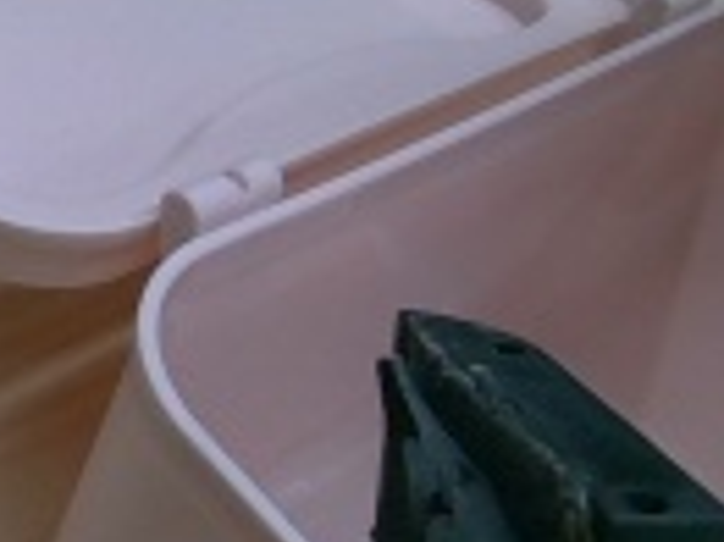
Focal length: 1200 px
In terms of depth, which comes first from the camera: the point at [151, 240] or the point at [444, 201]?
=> point at [151, 240]
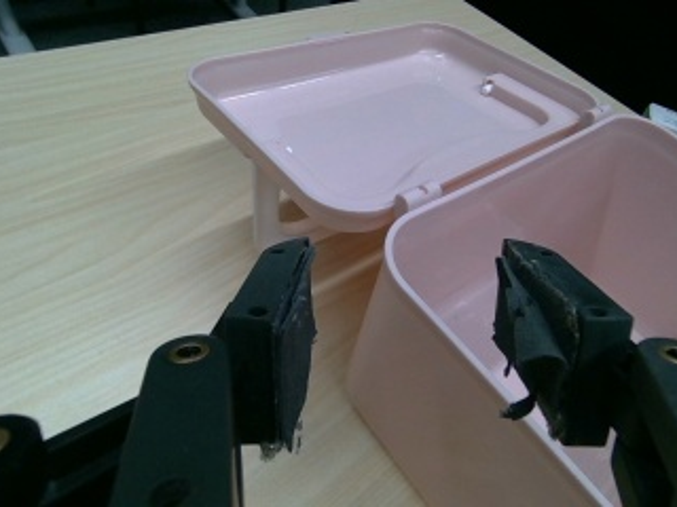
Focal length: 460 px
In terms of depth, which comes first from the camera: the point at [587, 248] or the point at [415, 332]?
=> point at [415, 332]
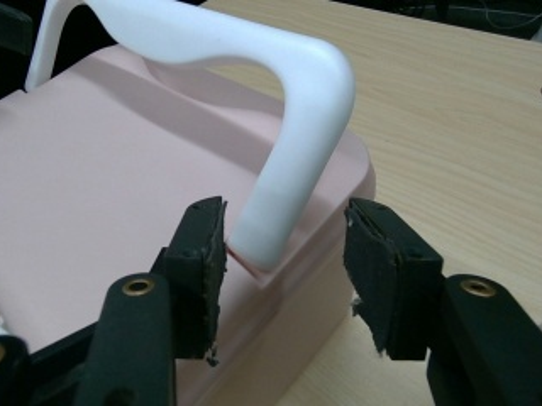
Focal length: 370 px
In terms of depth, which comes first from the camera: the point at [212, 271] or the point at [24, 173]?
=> point at [212, 271]
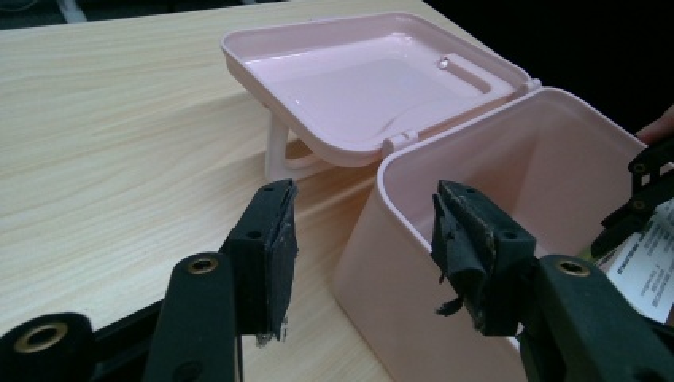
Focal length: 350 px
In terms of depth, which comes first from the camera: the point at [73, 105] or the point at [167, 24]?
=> point at [73, 105]
